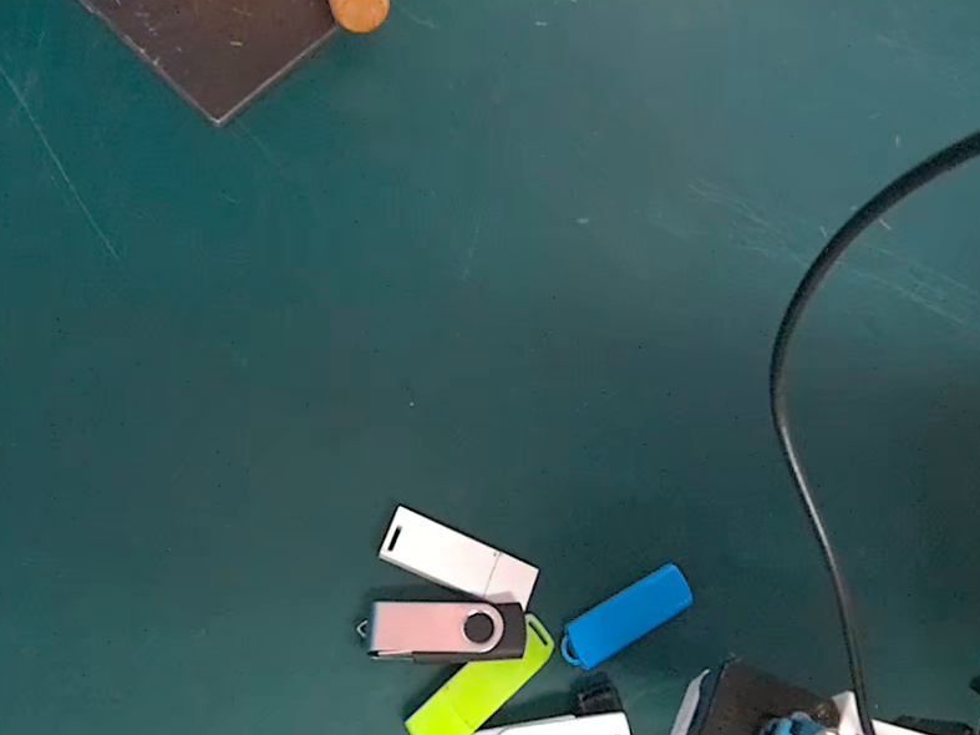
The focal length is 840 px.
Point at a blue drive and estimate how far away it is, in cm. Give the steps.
Pixel: (656, 596)
Edges: (563, 655), (687, 581)
Size in pixels = √((687 − 563)² + (655 − 581)²) = 144 px
Physical size ≈ 5.4 cm
Depth = focal length × physical size / size in pixels = 840 × 5.4 / 144 = 31.5 cm
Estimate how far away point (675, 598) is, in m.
0.314
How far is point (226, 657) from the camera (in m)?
0.276
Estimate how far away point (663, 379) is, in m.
0.338
